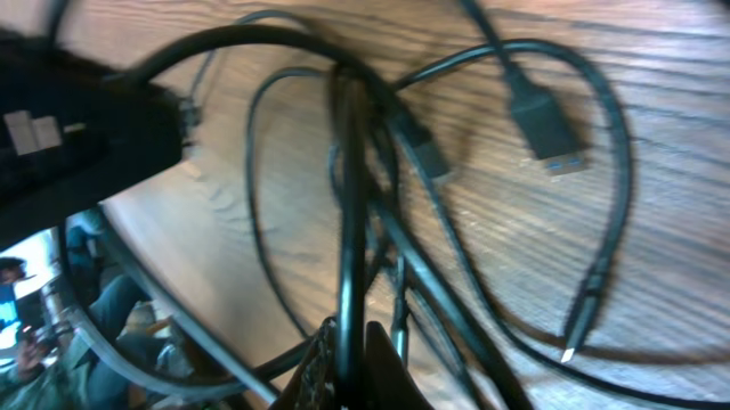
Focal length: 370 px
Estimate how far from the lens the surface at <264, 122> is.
267 millimetres
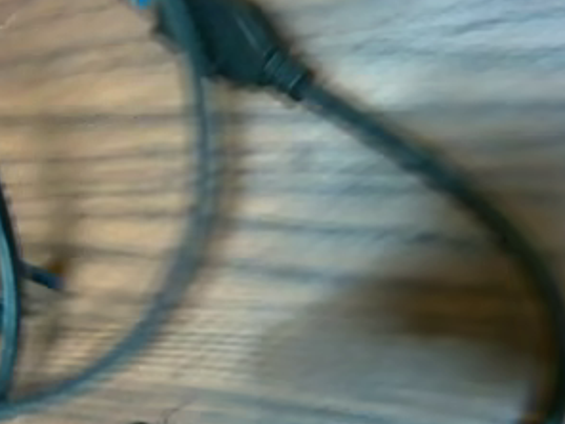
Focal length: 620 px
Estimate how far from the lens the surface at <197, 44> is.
127 millimetres
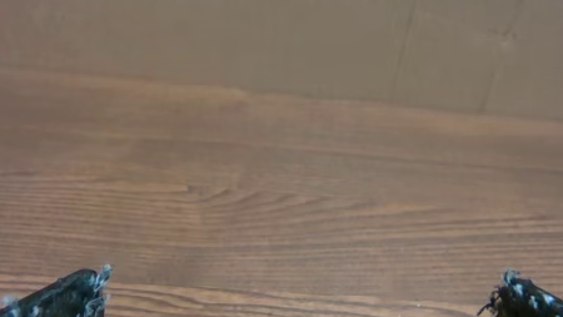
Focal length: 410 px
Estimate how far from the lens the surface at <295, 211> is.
383 millimetres
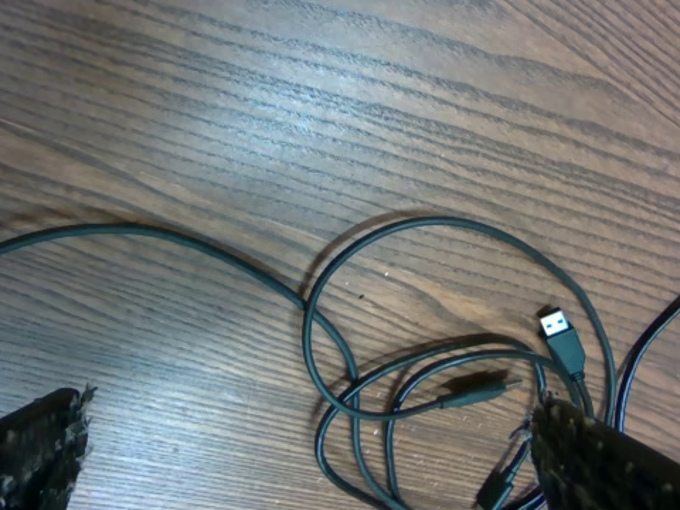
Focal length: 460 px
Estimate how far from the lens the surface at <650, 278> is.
272 millimetres
